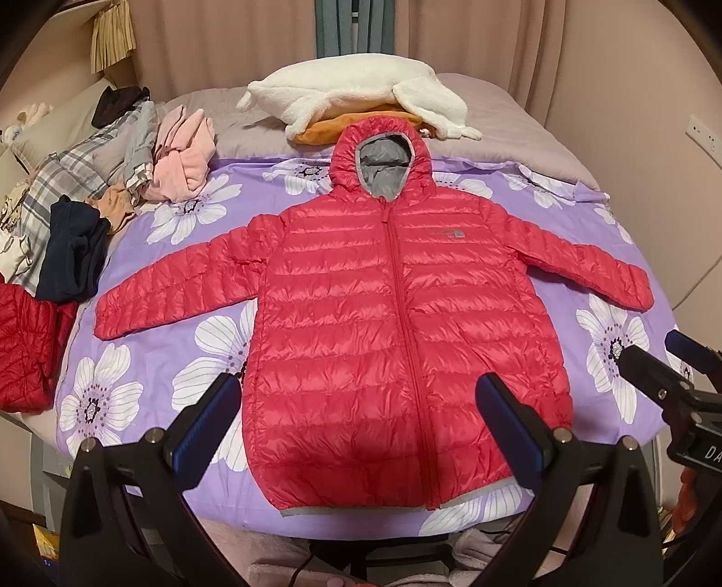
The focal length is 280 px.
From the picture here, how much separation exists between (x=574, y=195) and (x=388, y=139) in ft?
1.71

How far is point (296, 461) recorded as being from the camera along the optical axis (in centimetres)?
23.6

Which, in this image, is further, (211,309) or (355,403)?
(211,309)

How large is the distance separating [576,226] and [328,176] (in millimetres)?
584

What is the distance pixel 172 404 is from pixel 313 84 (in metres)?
0.68

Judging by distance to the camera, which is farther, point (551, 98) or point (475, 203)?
point (551, 98)

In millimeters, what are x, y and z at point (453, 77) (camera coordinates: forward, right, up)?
(918, 417, 966)

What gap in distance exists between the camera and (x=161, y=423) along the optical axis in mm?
266

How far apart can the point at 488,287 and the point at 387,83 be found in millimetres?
544

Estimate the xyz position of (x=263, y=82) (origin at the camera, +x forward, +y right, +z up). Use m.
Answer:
(0.487, -0.228, 0.496)

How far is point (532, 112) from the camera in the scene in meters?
1.11

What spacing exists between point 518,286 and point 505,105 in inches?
38.18

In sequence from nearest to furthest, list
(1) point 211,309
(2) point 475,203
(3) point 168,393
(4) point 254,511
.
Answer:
(4) point 254,511 < (3) point 168,393 < (1) point 211,309 < (2) point 475,203

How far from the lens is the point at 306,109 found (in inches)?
20.49

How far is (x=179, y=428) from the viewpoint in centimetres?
6.6

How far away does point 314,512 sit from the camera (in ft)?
0.67

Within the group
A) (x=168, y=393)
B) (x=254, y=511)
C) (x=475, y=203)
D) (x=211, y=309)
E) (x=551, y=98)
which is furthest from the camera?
(x=551, y=98)

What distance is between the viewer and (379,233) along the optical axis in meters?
0.42

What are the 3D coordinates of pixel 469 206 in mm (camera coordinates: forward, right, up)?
(449, 191, 153)

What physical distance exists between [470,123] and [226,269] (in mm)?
784

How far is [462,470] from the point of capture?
21.1 cm

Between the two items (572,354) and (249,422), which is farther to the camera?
(572,354)

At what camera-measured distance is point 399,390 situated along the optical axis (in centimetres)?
27.3
